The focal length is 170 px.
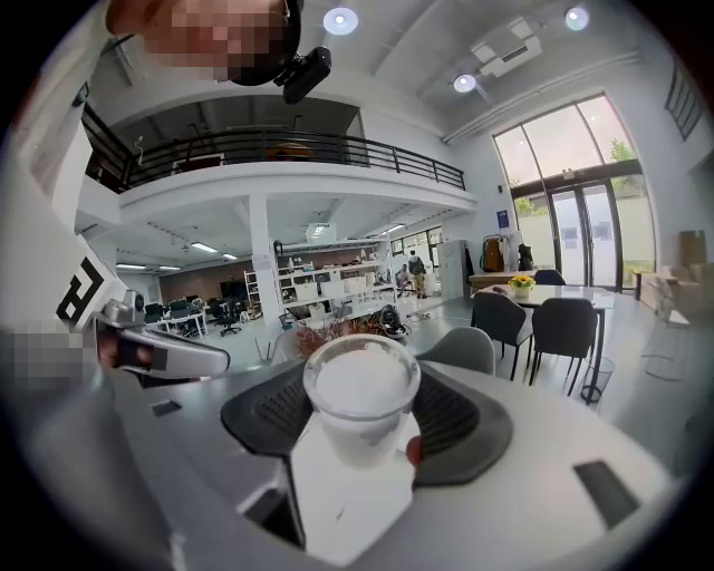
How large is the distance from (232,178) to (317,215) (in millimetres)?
2368

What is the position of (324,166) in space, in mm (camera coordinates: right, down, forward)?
(-570, -1810, 2312)

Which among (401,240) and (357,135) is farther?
(401,240)

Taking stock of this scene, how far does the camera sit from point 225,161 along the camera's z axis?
80.99 inches

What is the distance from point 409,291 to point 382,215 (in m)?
3.17

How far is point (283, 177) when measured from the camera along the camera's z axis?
2140mm

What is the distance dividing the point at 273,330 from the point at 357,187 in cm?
259.4

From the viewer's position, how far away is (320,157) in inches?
100.87

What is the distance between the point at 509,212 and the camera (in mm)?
3321

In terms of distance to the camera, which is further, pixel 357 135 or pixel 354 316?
pixel 357 135

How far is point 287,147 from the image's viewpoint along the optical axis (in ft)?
7.67

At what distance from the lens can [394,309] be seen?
293.0cm

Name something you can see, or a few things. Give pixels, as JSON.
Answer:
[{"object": "cup", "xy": [362, 392]}]

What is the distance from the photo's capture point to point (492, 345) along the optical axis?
0.57 m

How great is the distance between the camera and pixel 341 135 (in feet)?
8.72

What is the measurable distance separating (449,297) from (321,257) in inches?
175.88

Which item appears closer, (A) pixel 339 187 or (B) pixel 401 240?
(A) pixel 339 187

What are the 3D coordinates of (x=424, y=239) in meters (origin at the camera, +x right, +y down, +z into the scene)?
(2.573, -1.737, 6.453)
